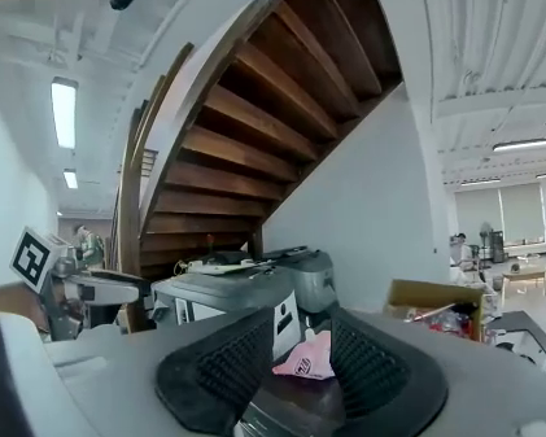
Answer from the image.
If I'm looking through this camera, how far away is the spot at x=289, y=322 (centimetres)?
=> 87.5 cm
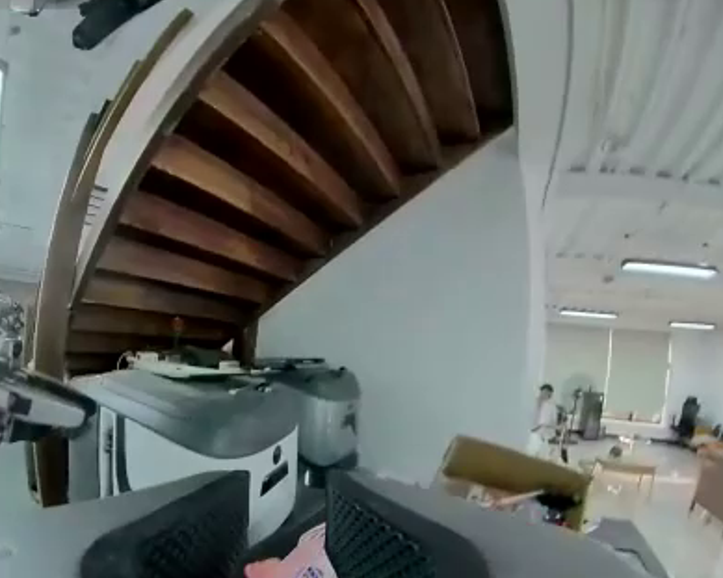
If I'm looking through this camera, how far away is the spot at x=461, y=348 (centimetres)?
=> 148.2 cm
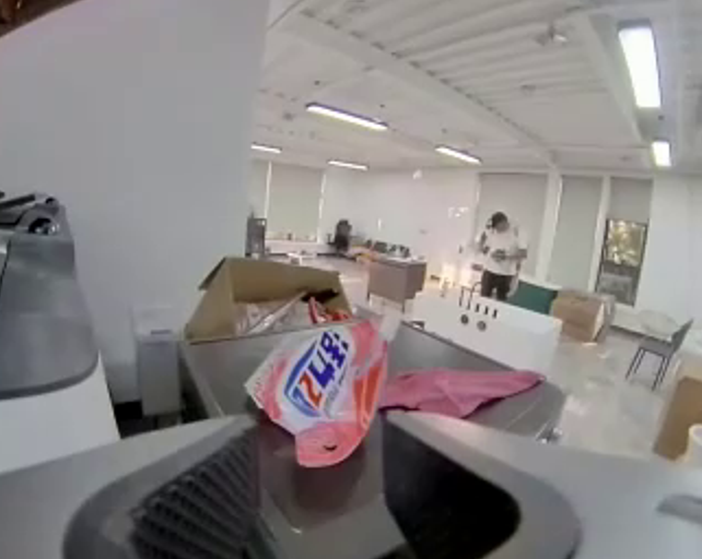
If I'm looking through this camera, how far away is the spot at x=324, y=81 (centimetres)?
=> 329.0 cm
